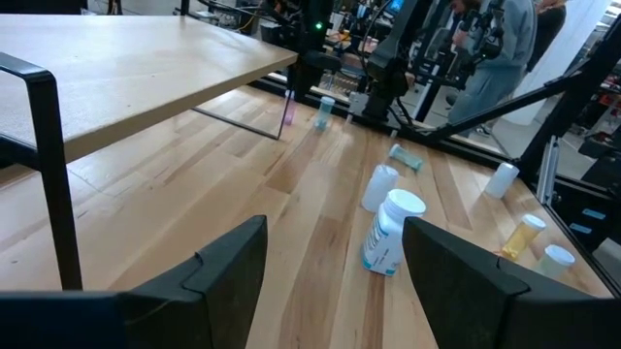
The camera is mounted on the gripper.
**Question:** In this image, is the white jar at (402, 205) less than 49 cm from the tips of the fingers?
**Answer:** yep

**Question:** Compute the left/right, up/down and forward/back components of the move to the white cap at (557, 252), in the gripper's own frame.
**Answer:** 26.5 cm right / 14.4 cm down / 20.5 cm forward

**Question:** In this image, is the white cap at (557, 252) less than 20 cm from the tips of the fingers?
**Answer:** nope

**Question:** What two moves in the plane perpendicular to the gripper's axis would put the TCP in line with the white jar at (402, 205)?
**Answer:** 7.5 cm right / 7.3 cm down

